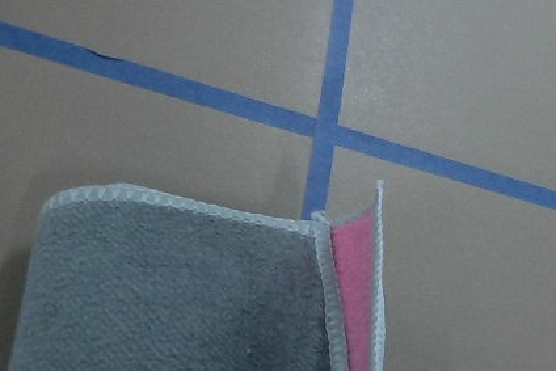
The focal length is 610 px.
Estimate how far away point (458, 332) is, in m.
0.256
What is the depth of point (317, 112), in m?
0.271
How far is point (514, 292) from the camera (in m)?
0.275
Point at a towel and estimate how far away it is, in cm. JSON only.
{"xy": [181, 361], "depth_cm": 20.0}
